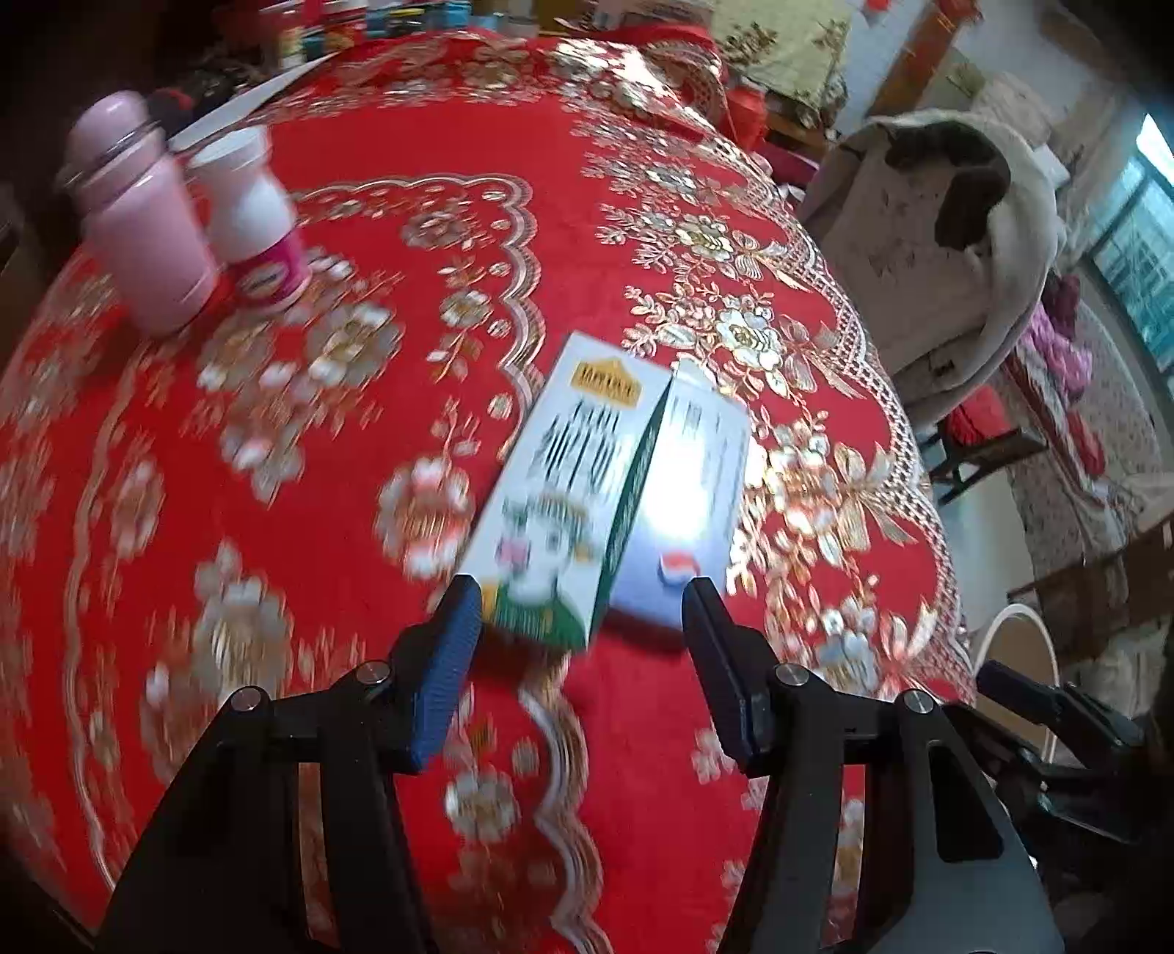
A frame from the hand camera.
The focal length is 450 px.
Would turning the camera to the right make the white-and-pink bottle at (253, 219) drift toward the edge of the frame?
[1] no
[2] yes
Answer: 2
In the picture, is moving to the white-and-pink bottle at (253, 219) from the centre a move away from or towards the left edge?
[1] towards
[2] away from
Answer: 1
